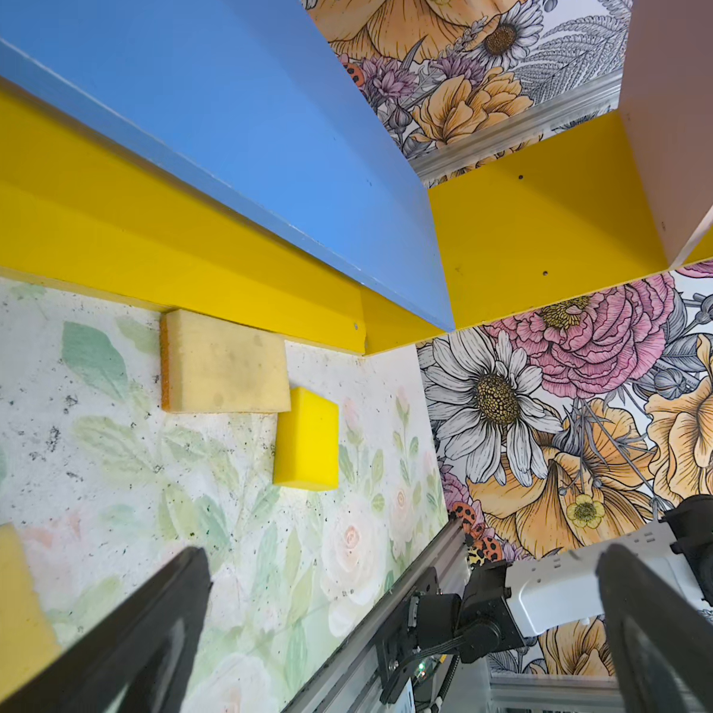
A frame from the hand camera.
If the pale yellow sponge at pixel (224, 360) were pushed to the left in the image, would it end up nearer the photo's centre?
no
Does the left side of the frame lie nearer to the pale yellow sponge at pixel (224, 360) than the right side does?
yes
